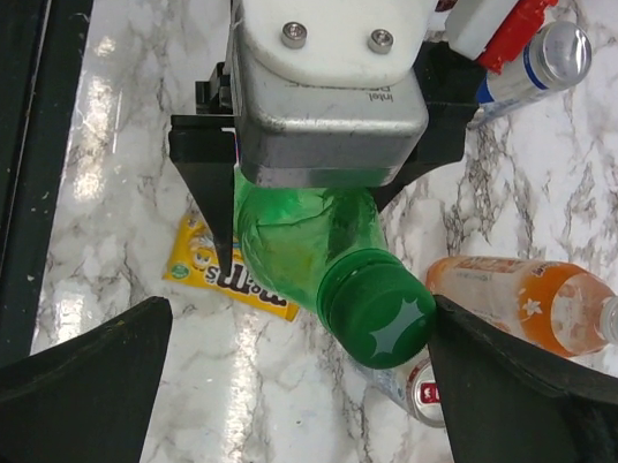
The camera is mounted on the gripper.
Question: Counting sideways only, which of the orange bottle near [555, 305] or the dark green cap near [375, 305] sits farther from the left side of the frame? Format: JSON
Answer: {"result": "the orange bottle"}

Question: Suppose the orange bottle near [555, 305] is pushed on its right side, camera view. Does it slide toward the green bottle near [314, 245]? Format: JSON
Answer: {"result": "yes"}

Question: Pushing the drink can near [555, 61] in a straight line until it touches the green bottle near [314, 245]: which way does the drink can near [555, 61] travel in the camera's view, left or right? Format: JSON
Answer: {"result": "left"}

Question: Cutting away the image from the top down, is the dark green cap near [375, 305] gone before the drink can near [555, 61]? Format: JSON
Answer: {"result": "no"}

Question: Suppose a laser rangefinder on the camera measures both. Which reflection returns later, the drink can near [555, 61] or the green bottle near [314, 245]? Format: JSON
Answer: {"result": "the drink can"}

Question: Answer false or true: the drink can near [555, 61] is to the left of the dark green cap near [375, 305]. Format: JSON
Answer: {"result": "false"}

